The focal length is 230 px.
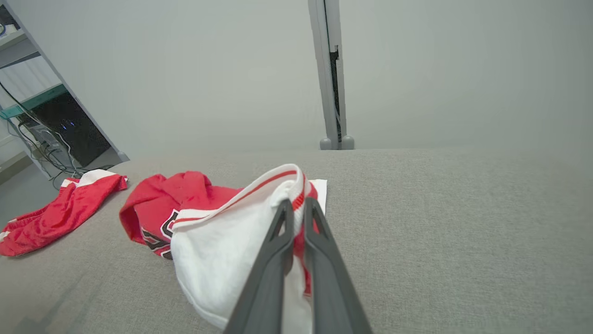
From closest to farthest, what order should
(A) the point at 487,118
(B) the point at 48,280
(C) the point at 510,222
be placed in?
1. (C) the point at 510,222
2. (B) the point at 48,280
3. (A) the point at 487,118

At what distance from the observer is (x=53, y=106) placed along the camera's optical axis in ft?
4.495

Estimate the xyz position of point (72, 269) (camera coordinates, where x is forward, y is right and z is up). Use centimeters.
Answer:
(35.1, -35.9, -13.5)

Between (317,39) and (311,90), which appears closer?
(317,39)

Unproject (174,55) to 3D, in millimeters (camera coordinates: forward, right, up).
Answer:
(684, -370, 394)

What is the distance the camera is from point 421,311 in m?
0.217

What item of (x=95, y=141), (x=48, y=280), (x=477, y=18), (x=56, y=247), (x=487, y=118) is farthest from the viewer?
(x=95, y=141)

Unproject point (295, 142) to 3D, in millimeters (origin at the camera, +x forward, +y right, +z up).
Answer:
(801, -4, 150)

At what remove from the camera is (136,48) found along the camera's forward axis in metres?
0.692

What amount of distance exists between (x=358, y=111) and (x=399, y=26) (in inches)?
8.96

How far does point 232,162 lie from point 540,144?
2.658ft

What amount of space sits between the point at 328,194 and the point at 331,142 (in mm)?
444

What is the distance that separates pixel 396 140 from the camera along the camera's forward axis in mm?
714

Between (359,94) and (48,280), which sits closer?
(48,280)

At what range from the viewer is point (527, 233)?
256mm

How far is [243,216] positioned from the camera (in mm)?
141

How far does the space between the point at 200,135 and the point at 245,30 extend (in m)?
0.422

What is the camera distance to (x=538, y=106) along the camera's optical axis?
54.0 cm

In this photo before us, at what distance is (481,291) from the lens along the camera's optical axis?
0.220 metres

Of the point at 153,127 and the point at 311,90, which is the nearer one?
the point at 311,90

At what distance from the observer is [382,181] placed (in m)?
0.363

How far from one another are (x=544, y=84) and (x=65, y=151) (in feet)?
7.550

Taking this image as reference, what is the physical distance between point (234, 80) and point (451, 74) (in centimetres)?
59.3
